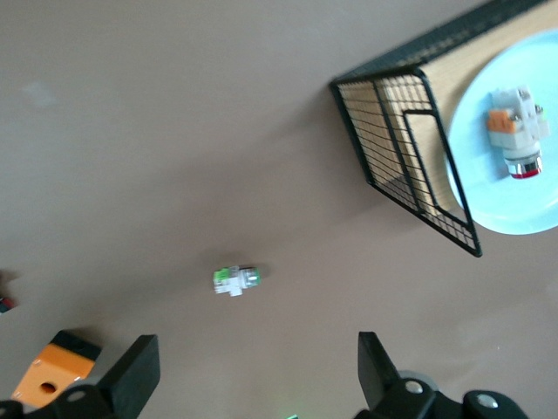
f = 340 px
Does the part of the plate near x=497, y=206 lie within pixel columns 0 to width / 2?
A: yes
B: no
B
Turning the image 90 degrees clockwise, in which half would the button near x=516, y=135 land, top or bottom?
A: top
B: bottom
B
